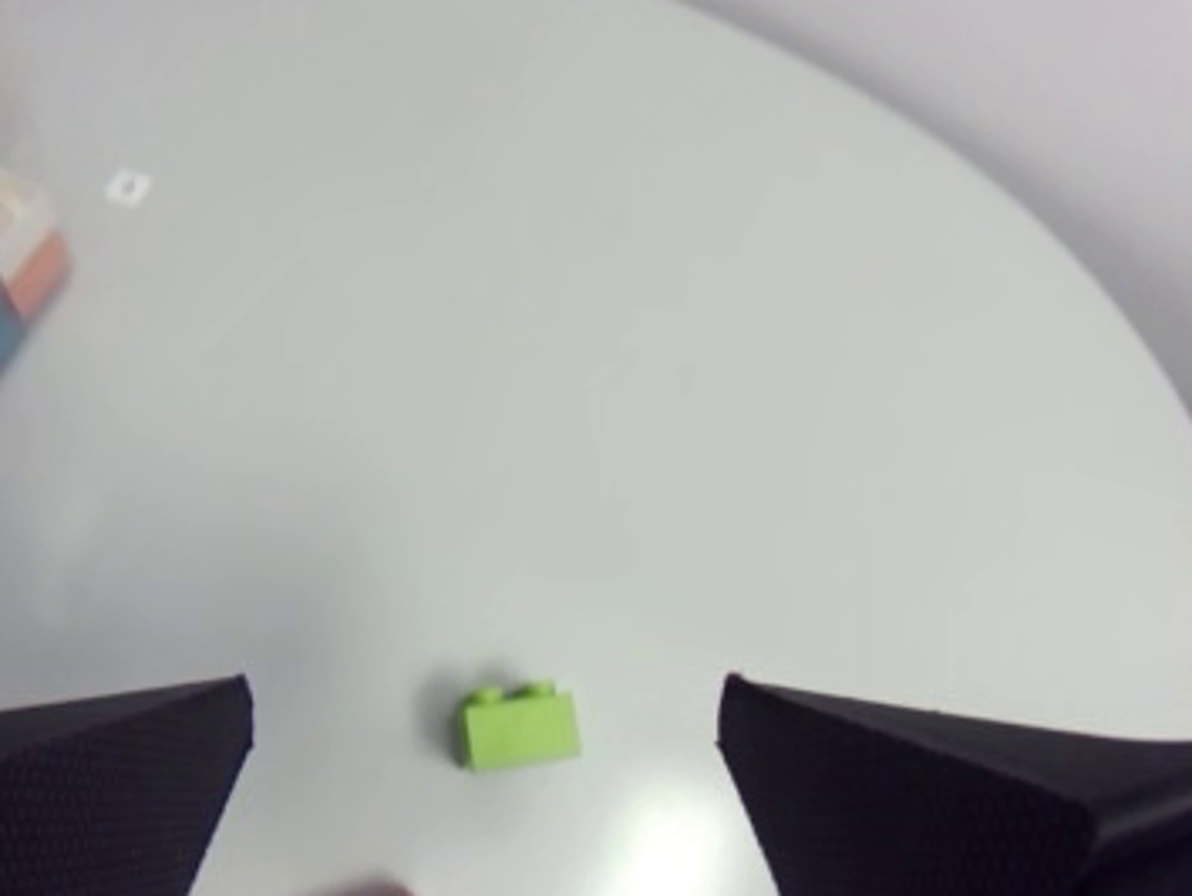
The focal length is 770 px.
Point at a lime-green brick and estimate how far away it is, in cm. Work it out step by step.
Pixel: (513, 725)
Edge pixels: (462, 732), (572, 716)
Apparent size = √((572 − 462)² + (732 − 716)²) = 111 px
Actual size ≈ 3.2 cm
Depth = focal length × actual size / apparent size = 770 × 3.2 / 111 = 22.2 cm
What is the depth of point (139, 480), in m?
0.244
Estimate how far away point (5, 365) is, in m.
0.244
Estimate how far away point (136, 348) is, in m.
0.258
